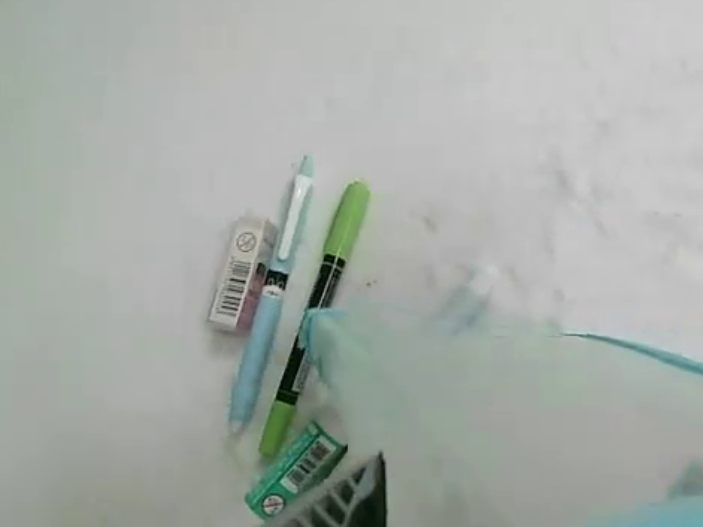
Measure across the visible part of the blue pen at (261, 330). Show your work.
Actual size ≈ 14.4 cm
Endpoints: (234, 432), (309, 157)
Apparent size = sqrt((309 - 234)^2 + (432 - 157)^2) = 285 px
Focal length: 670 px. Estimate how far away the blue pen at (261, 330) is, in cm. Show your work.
Depth = focal length * actual size / apparent size = 670 * 14.4 / 285 = 33.9 cm
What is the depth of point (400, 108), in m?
0.347
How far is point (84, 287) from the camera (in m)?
0.360
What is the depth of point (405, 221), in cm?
33.3
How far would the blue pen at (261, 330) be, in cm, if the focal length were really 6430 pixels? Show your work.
Depth = focal length * actual size / apparent size = 6430 * 14.4 / 285 = 324.9 cm
